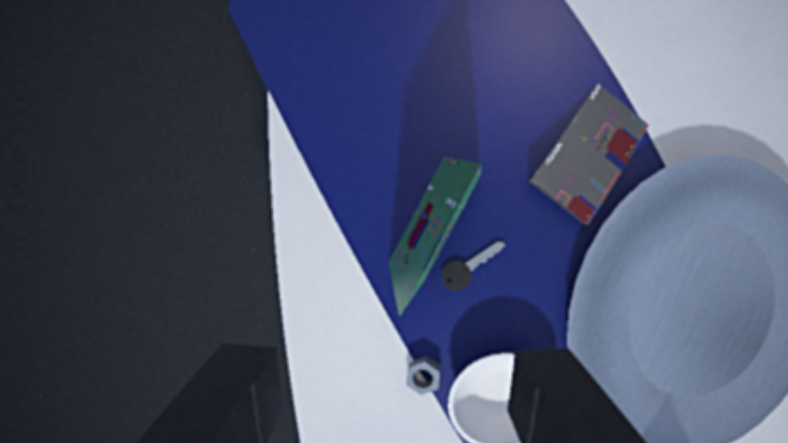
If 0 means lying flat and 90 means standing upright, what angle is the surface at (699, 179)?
15°
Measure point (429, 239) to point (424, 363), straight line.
12.5 centimetres
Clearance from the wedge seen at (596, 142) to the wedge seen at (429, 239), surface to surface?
3.7 centimetres
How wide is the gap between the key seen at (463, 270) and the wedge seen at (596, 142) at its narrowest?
4.9 centimetres
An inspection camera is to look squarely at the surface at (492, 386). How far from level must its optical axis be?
90°
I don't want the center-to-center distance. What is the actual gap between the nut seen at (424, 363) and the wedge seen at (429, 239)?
6.1 centimetres
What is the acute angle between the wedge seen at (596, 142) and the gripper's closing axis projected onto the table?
54°
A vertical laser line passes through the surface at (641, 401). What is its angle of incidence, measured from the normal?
16°
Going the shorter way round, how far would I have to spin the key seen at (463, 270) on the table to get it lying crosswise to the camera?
44°
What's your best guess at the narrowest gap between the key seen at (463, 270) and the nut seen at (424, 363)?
5.9 centimetres
